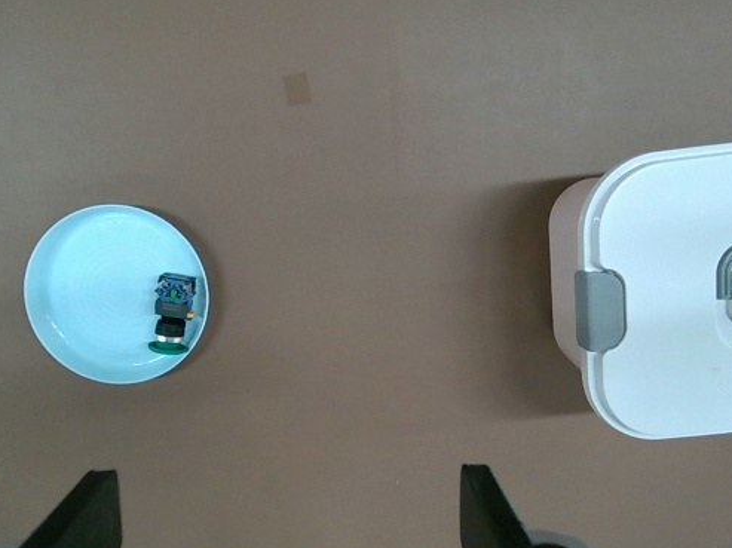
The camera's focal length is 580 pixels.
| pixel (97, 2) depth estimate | 53 cm |
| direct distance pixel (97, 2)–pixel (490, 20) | 38 cm |
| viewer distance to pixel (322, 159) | 58 cm |
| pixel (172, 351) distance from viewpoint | 57 cm |
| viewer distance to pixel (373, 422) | 63 cm |
